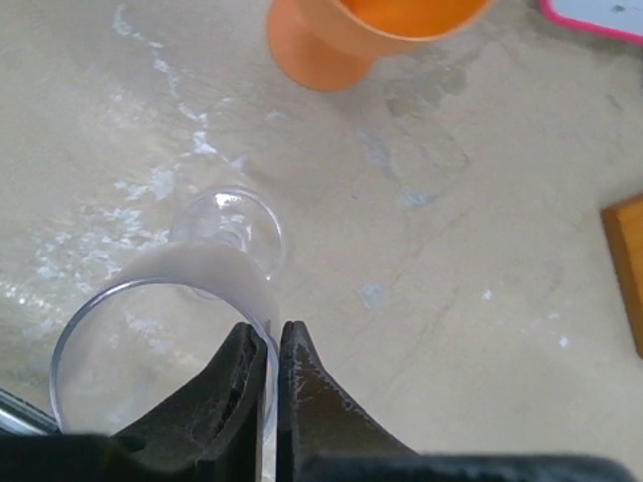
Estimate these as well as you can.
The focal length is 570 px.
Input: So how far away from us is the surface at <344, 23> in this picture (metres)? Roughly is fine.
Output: about 0.21 metres
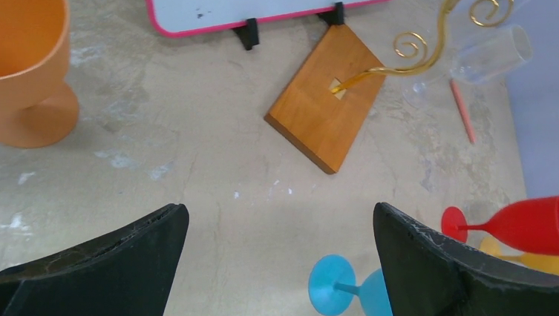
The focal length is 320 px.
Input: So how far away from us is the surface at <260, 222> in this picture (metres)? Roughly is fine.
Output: about 0.38 metres
